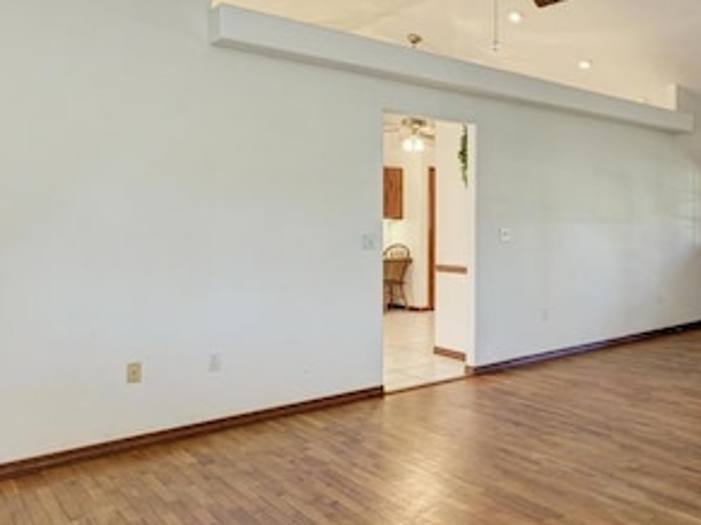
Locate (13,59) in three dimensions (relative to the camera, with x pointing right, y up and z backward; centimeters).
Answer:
(-178, 113, -392)

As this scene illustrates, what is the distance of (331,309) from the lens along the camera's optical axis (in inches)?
196

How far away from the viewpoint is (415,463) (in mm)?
3739

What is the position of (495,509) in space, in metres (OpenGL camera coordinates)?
(0.70, -1.16, -3.09)

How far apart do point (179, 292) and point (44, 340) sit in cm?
75

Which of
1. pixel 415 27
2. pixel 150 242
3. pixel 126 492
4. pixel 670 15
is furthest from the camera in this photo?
pixel 415 27

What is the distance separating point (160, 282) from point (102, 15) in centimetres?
162

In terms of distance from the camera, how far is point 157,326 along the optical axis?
14.3 ft

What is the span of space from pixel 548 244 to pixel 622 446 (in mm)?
2716

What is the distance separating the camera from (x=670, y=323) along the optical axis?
735cm

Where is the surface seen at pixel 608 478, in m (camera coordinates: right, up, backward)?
(1.38, -1.14, -3.34)

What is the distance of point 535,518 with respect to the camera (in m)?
2.96

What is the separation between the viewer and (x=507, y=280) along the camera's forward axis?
5.88m

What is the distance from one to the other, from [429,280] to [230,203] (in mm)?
5517

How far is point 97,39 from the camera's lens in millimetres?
4109

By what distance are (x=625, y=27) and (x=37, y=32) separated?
16.0 ft

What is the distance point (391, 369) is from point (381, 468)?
7.73 ft

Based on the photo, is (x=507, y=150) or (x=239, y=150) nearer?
(x=239, y=150)

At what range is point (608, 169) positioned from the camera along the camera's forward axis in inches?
260

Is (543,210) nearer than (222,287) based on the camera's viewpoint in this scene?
No

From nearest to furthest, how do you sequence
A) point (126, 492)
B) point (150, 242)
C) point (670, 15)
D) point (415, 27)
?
point (126, 492), point (150, 242), point (670, 15), point (415, 27)

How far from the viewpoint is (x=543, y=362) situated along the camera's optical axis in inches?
240

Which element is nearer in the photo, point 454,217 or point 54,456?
point 54,456
